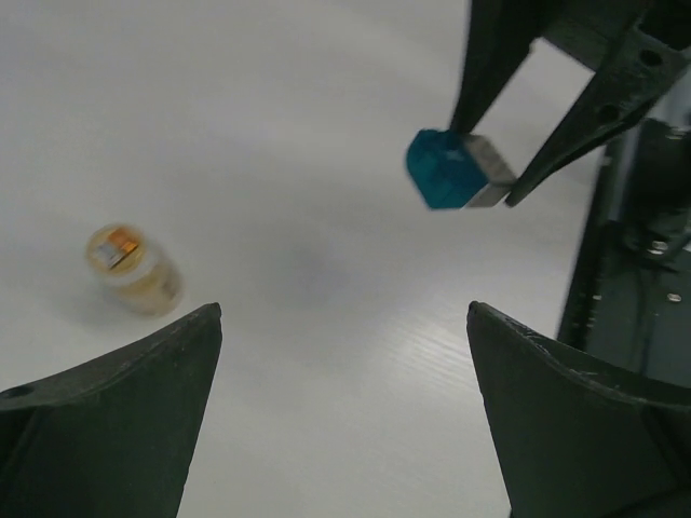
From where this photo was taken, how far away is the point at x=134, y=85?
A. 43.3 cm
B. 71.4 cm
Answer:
A
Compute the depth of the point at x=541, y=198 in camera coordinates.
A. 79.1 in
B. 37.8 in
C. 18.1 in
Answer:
C
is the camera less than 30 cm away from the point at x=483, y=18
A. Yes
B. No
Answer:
A
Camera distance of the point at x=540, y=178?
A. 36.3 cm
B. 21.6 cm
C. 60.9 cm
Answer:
B
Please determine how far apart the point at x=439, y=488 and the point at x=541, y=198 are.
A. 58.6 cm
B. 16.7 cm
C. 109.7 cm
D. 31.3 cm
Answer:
D
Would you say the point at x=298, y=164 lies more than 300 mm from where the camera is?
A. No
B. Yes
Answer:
B
